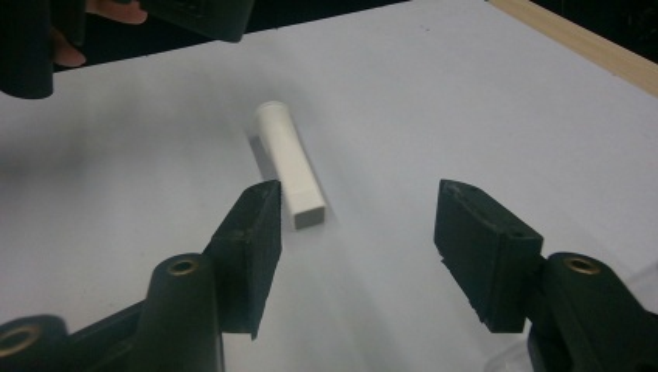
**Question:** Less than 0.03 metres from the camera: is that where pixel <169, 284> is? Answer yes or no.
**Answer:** no

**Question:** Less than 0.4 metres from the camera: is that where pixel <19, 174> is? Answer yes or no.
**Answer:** yes

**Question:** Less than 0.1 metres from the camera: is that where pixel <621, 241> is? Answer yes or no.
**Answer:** no

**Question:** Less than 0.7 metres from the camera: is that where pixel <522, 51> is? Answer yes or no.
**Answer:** yes

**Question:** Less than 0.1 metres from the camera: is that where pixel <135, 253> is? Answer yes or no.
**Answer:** no

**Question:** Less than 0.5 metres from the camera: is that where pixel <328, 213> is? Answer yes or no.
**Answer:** yes

